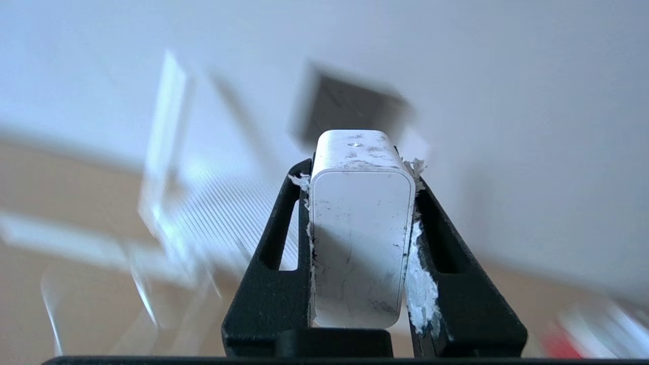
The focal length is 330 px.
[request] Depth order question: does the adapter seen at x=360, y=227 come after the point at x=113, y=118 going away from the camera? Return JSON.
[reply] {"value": false}
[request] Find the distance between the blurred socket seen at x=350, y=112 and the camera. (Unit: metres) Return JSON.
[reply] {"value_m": 0.34}
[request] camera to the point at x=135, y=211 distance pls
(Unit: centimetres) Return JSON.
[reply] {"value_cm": 41}
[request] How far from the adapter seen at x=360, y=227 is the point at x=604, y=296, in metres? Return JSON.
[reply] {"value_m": 0.53}
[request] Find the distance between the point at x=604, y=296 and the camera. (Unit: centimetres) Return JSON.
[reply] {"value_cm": 45}
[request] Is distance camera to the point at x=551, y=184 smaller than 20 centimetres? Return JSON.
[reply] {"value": false}
